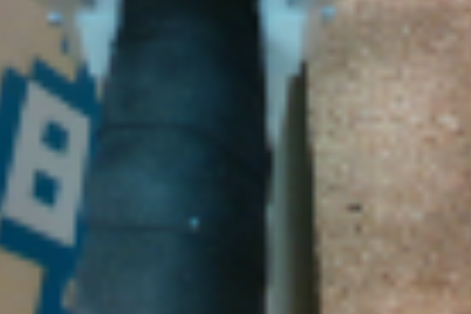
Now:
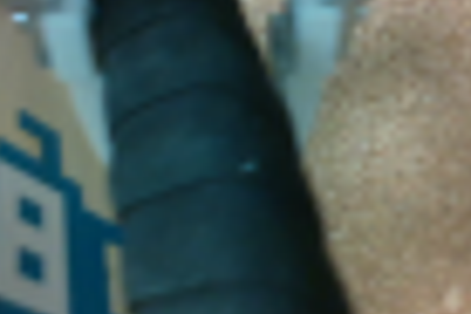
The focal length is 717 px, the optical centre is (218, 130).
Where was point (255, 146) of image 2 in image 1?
moved
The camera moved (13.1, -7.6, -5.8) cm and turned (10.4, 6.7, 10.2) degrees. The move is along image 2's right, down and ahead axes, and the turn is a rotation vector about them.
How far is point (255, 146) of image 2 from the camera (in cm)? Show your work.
Same point in image 1: it moved, so can't triangulate
Depth: about 11.9 cm
